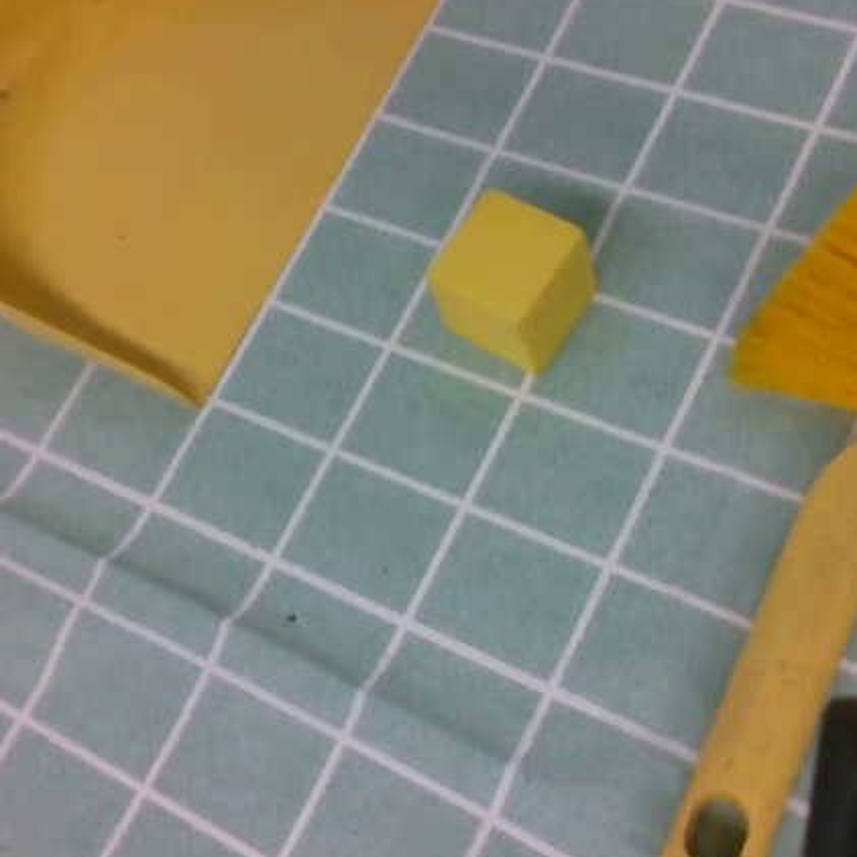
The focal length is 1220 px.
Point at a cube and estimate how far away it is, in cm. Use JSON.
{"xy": [516, 279], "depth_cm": 35.0}
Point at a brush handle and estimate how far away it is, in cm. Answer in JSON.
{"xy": [811, 613], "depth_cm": 31.5}
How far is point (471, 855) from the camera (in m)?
0.328
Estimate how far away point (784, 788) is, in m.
0.305
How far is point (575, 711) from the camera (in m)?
0.336
